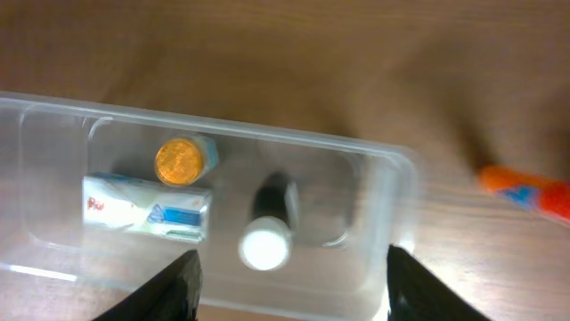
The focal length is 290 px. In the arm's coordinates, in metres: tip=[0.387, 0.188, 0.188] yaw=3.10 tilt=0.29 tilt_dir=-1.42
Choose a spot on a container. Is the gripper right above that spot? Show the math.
Container: pixel (68, 138)
Spot straight below the gripper: (295, 166)
Offset right in the picture: about -0.240 m
Offset up in the picture: about 0.027 m
Picture right, in the arm's axes = (cos(yaw), sin(yaw)) = (cos(3.10), sin(3.10)) = (-0.999, 0.042)
Picture up, in the arm's axes = (-sin(yaw), cos(yaw)) = (-0.042, -0.999)
Move = offset right * picture right + offset up * picture up = -0.240 * (-0.999, 0.042) + 0.027 * (-0.042, -0.999) = (0.239, -0.037) m
Target = tip + move = (0.387, 0.188) + (0.239, -0.037) = (0.626, 0.151) m
Distance to move = sqrt(0.239^2 + (-0.037)^2) = 0.242 m
Lined up (within 0.02 m)? 0.242 >= 0.02, so no
